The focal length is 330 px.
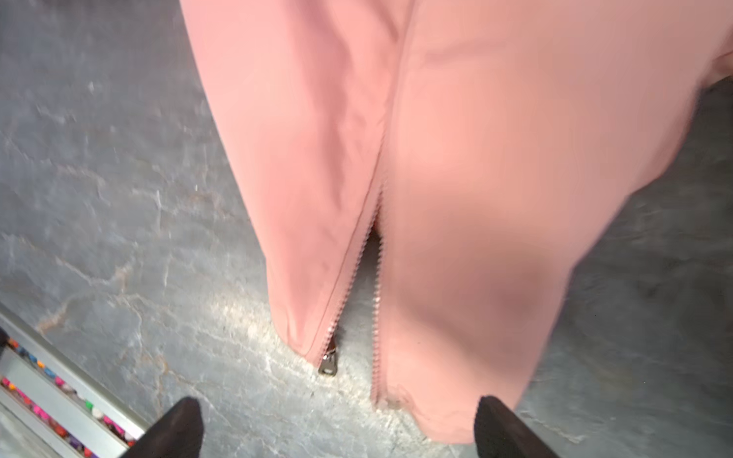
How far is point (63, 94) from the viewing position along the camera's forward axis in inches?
10.50

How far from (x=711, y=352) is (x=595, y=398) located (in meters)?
0.07

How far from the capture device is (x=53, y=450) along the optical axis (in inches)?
9.92

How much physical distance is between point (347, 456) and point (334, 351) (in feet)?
0.23

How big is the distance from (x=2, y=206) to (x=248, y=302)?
252mm

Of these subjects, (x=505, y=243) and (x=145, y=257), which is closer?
(x=505, y=243)

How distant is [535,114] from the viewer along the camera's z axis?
0.524ft

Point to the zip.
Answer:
[376,300]

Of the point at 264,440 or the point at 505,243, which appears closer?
the point at 505,243

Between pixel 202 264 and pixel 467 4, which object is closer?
pixel 467 4

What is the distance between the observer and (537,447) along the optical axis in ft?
0.24

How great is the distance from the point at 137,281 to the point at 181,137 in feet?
0.37

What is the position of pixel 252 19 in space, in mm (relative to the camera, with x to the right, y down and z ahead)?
(-61, -104, 171)

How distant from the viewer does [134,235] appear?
0.821 ft

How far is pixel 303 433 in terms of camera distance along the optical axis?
225 millimetres

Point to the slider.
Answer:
(328,359)

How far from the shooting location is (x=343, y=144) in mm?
177

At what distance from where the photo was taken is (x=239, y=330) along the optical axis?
235 mm

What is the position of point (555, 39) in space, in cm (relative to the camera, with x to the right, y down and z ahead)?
(8.2, -7.8, 15.4)
